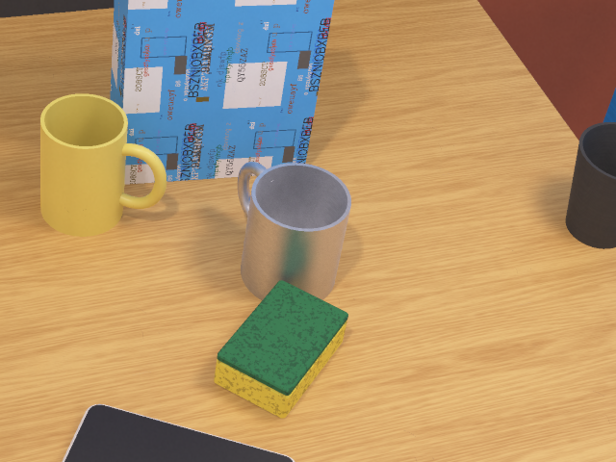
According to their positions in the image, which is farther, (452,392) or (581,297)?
(581,297)

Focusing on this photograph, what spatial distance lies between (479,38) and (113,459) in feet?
2.129

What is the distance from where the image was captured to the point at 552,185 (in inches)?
48.36

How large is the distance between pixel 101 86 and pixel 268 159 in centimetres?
18.6

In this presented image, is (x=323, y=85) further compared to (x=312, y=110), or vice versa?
(x=323, y=85)

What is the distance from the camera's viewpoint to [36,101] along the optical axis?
3.987 ft

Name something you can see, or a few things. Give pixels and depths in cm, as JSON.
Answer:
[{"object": "sponge", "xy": [280, 348], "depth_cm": 99.7}]

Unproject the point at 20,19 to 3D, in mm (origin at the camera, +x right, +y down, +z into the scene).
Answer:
(-277, -204, 1300)

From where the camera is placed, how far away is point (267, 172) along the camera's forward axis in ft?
3.469

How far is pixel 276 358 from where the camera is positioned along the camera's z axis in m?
0.990

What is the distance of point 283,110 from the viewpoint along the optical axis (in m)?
1.136

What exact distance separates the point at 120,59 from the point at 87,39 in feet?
0.727

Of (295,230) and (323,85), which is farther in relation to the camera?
(323,85)

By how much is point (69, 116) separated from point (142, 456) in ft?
0.990

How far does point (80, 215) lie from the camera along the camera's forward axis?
1083 millimetres

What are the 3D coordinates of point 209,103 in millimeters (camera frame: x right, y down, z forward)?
(-81, -105, 1111)

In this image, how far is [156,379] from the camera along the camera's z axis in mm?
1004

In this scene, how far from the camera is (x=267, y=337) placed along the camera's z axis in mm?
1004
